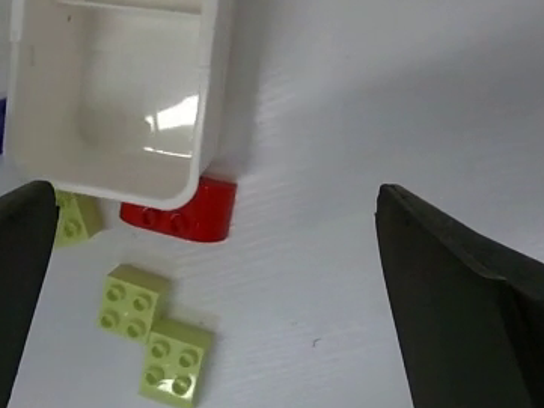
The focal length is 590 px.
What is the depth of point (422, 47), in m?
0.297
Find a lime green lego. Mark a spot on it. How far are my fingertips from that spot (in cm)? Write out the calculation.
Where the fingertips would meet: pixel (213, 198), depth ≈ 14.9 cm
Lime green lego: pixel (134, 295), depth ≈ 32.0 cm
Ahead = object depth - fingertip depth = 32.0 - 14.9 = 17.1 cm
Right of the fingertips ≈ -4.9 cm
Down from the fingertips ≈ 7.5 cm
Distance = sqrt(ahead^2 + right^2 + down^2) = sqrt(17.1^2 + (-4.9)^2 + 7.5^2) = 19.3 cm
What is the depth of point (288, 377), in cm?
32.6
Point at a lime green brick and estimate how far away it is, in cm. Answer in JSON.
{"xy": [80, 220], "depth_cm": 32.6}
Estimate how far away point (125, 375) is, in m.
0.348
